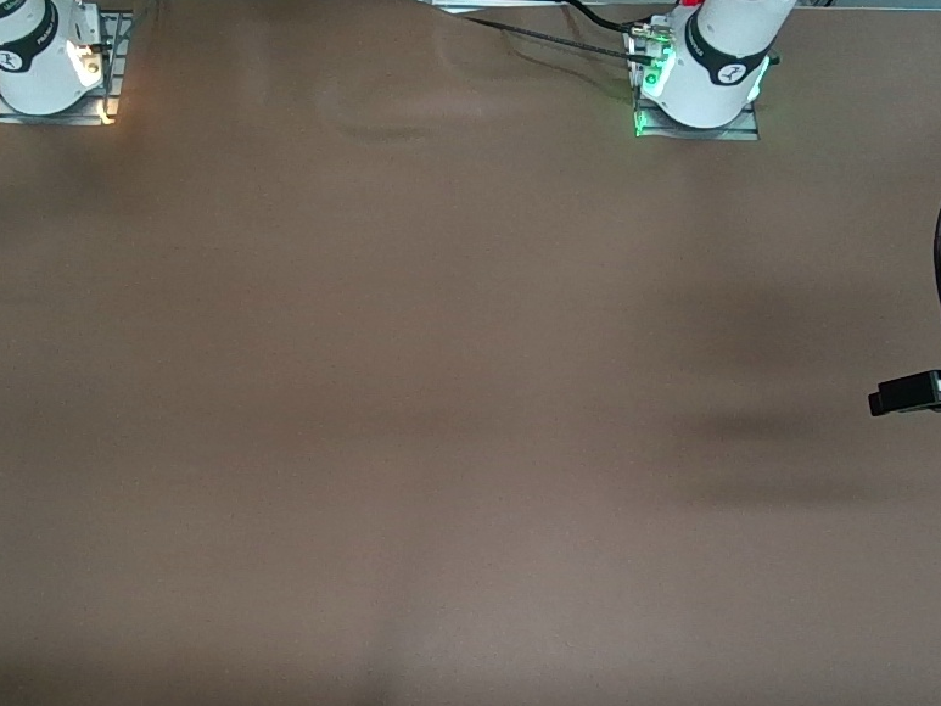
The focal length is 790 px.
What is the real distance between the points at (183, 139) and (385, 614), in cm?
78.1
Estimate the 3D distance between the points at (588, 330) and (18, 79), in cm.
92.5
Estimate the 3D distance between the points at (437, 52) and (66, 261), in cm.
65.8
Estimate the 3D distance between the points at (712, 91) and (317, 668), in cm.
100.1
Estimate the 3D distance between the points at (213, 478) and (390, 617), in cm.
29.7
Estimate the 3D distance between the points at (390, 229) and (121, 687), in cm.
73.0
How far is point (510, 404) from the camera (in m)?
1.10
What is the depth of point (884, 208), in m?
1.20
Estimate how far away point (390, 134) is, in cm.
122.9
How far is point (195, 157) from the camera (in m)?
1.23
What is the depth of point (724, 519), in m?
1.05
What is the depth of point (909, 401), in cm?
67.4
